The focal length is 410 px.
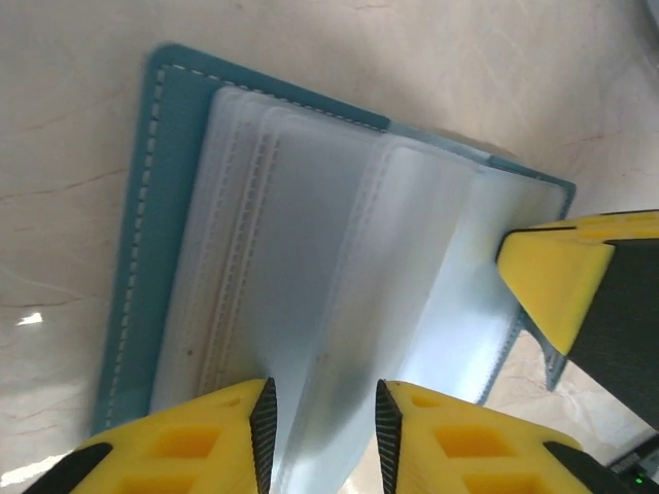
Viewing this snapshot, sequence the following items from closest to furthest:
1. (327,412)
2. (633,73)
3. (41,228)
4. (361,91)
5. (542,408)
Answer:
(41,228) < (361,91) < (327,412) < (633,73) < (542,408)

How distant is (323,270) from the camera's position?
10.1 cm

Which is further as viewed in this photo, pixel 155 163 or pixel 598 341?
pixel 598 341

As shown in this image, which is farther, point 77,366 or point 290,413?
point 290,413

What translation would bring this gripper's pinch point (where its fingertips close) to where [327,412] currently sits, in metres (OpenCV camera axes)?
(0.000, 0.014, 0.028)

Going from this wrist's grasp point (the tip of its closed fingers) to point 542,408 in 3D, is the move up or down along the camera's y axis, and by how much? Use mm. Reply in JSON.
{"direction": "down", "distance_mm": 59}

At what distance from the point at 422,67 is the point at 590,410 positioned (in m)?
0.288

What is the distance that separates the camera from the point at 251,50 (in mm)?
83

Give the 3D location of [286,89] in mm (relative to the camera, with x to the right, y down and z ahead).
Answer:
(-8, -35, 88)

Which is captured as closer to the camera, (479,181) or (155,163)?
(155,163)

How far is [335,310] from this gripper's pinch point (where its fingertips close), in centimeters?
2.3

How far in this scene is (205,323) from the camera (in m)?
0.093

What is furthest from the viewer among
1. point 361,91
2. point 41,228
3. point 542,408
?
point 542,408

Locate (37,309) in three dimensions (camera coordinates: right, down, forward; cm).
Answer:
(-5.9, 1.3, 8.3)

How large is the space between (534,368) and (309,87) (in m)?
0.192

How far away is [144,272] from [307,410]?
0.061m

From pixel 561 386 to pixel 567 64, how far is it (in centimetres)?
18.8

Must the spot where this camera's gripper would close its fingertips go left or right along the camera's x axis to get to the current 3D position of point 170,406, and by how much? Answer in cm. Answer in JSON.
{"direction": "left", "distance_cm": 3.8}

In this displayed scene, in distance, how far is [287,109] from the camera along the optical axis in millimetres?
87

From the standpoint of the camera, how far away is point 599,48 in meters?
0.135

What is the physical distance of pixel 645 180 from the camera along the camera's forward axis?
0.187 meters

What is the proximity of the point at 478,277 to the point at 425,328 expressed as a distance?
0.026 metres

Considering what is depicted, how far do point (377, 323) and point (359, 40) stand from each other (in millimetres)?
74

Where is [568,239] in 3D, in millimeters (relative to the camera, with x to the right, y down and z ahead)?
(72, -3, 118)

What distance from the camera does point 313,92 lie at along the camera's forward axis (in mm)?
91

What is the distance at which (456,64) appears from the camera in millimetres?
109

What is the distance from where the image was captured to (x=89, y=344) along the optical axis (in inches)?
3.58
